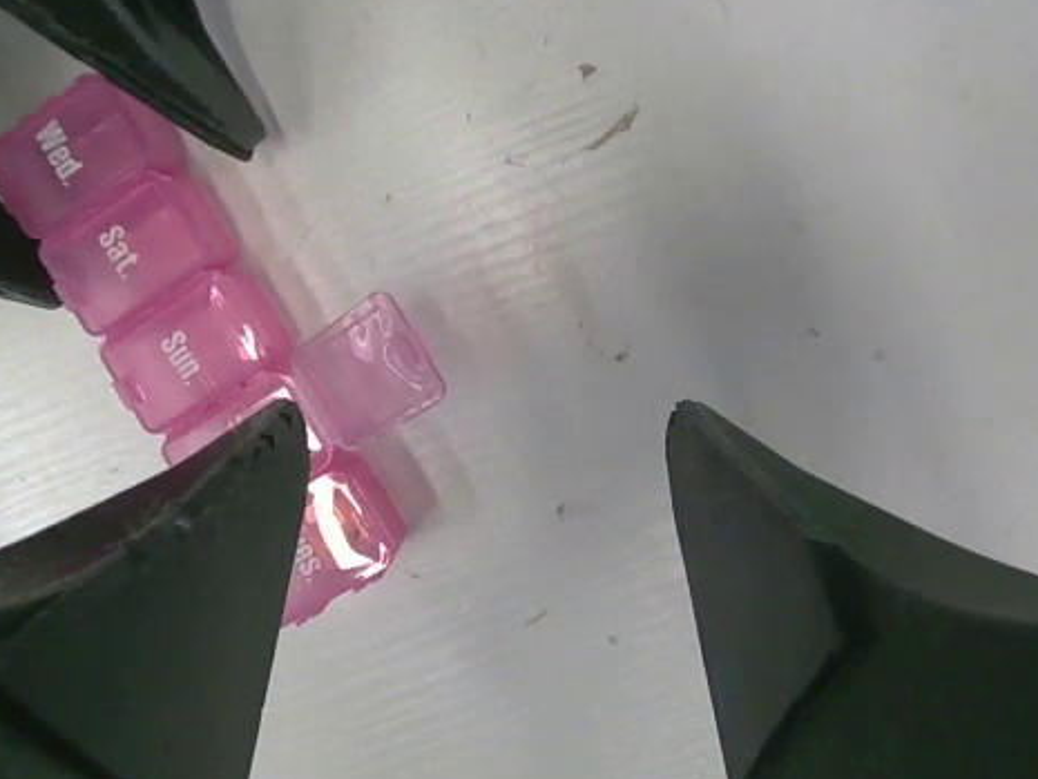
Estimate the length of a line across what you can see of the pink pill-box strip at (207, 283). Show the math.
Actual size ≈ 13.7 cm
Endpoints: (65, 93), (401, 542)
Size in pixels = √((401 - 65)² + (542 - 93)²) = 561 px
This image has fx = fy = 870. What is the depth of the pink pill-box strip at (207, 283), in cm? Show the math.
Depth = focal length × actual size / size in pixels = 870 × 13.7 / 561 = 21.2 cm
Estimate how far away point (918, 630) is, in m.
0.06
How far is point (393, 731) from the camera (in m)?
0.23
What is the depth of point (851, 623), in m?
0.07
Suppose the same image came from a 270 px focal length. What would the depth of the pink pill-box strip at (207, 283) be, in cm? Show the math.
Depth = focal length × actual size / size in pixels = 270 × 13.7 / 561 = 6.6 cm
